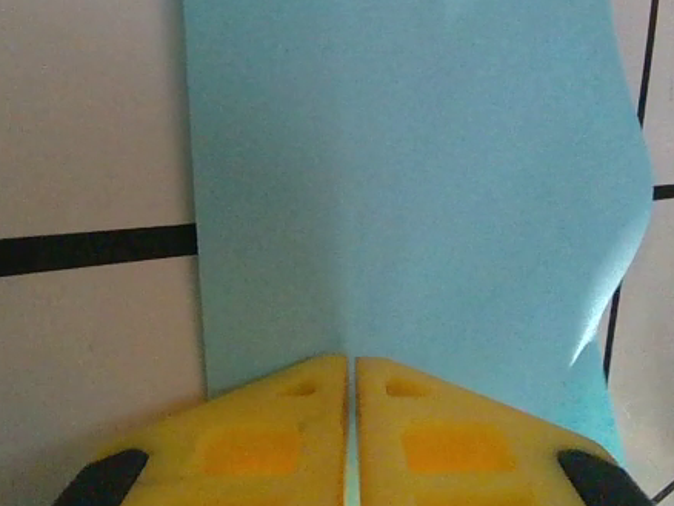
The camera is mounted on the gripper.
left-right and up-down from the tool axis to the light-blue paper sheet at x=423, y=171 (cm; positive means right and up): [1.2, 2.7]
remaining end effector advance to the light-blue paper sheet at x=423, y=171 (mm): 20
